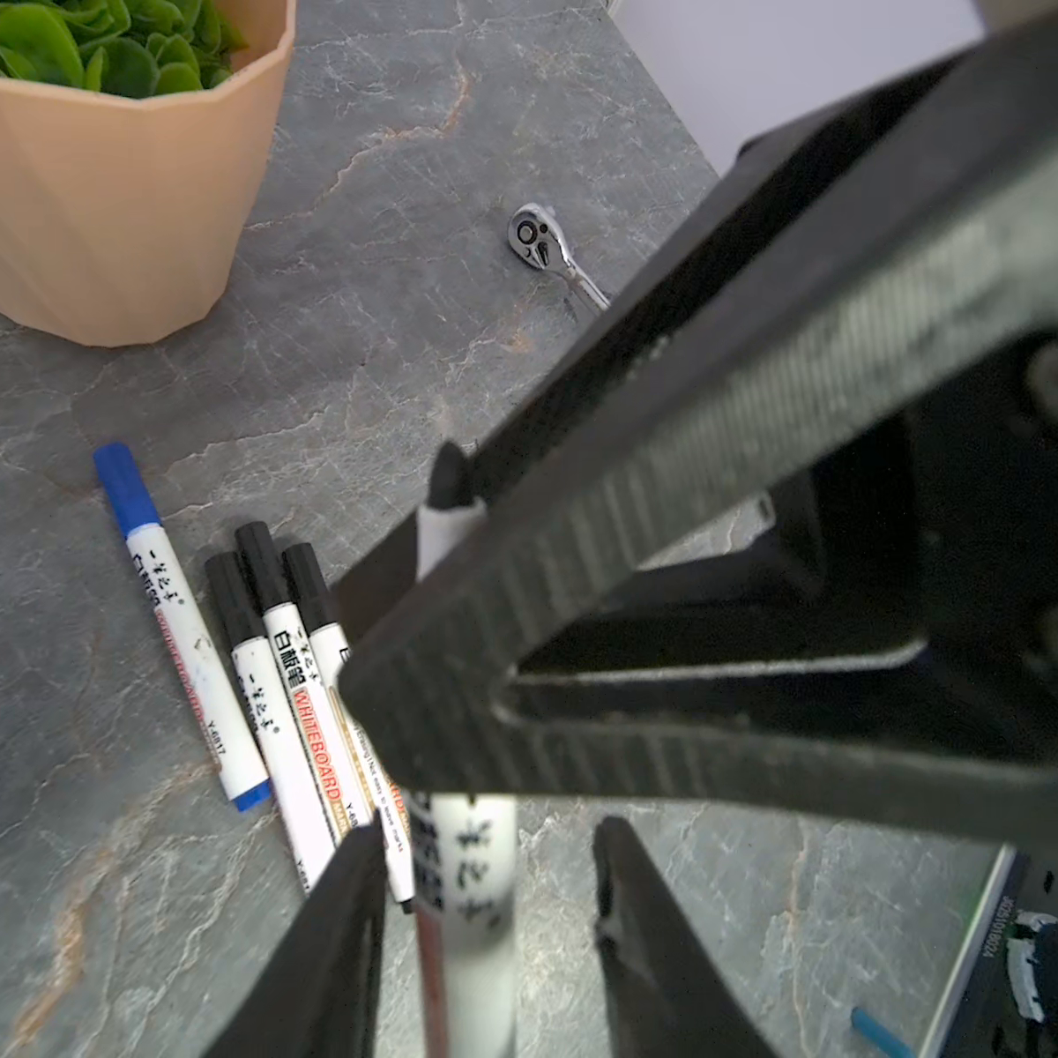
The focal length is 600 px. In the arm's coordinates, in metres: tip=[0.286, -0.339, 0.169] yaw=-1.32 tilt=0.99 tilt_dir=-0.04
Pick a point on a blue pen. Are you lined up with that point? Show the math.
Blue pen: pixel (178, 622)
Going straight down, the gripper lands at: (473, 865)
Offset right in the image ~ -0.056 m
Offset up in the image ~ 0.070 m
Image right, in the arm's axes = (cos(yaw), sin(yaw)) = (cos(-1.32), sin(-1.32)) = (0.248, -0.969)
Image up, in the arm's axes = (-sin(yaw), cos(yaw)) = (0.969, 0.248)
Move = offset right * image right + offset up * image up = -0.056 * (0.248, -0.969) + 0.070 * (0.969, 0.248) = (0.054, 0.072) m
Target = tip + move = (0.286, -0.339) + (0.054, 0.072) = (0.340, -0.267) m
Distance to move = sqrt(0.054**2 + 0.072**2) = 0.090 m
Lined up (within 0.02 m)? 0.090 >= 0.02, so no
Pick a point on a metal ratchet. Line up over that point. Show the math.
Metal ratchet: pixel (544, 243)
Going straight down, the gripper lands at: (473, 865)
Offset right in the image ~ 0.101 m
Offset up in the image ~ 0.310 m
Image right, in the arm's axes = (cos(yaw), sin(yaw)) = (cos(-1.32), sin(-1.32)) = (0.248, -0.969)
Image up, in the arm's axes = (-sin(yaw), cos(yaw)) = (0.969, 0.248)
Move = offset right * image right + offset up * image up = 0.101 * (0.248, -0.969) + 0.310 * (0.969, 0.248) = (0.325, -0.021) m
Target = tip + move = (0.286, -0.339) + (0.325, -0.021) = (0.611, -0.360) m
Distance to move = sqrt(0.325**2 + (-0.021)**2) = 0.326 m
Lined up before the move (within 0.02 m)? 0.326 >= 0.02, so no
